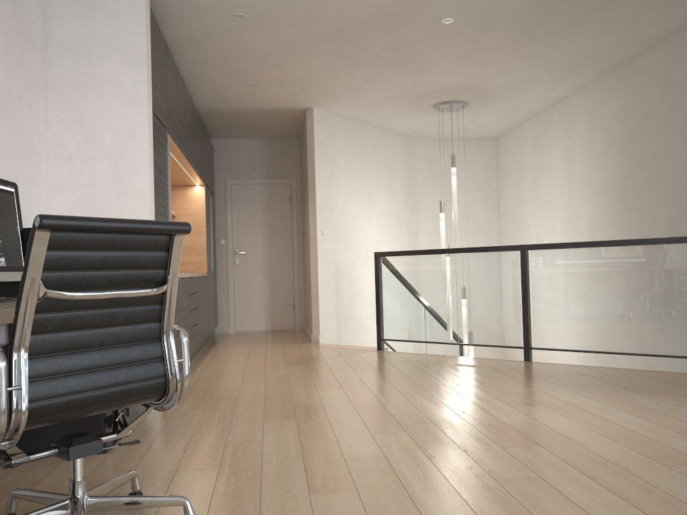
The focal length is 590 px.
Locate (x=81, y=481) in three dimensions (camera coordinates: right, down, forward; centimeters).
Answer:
(-79, 67, 179)

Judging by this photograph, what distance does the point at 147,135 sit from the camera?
369cm

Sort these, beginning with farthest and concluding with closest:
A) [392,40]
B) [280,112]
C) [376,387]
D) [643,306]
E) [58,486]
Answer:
[280,112] → [392,40] → [643,306] → [376,387] → [58,486]

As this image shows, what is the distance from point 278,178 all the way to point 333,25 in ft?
13.0

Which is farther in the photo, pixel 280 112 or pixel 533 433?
pixel 280 112

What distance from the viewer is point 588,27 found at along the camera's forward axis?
4.72 metres

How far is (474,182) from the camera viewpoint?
8.70 m

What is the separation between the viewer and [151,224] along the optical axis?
5.61 ft

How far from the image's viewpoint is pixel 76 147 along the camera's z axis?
3634mm

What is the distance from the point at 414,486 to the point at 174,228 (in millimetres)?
1325

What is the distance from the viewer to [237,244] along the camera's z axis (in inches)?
325

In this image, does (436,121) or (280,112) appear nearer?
(280,112)

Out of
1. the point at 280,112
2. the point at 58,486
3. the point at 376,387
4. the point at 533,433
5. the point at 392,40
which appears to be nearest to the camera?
the point at 58,486

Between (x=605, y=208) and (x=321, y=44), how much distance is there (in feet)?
10.7

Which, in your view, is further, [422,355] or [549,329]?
[422,355]

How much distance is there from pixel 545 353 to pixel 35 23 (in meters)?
6.35

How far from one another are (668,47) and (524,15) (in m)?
1.48

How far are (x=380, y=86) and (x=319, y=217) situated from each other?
1.63 m

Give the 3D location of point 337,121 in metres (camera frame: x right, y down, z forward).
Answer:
(-0.08, -1.64, 7.17)

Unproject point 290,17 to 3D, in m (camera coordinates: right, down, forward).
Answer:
(-0.39, -1.77, 4.38)

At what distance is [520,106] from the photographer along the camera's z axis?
705cm

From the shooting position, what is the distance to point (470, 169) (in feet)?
28.6

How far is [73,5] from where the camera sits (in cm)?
365
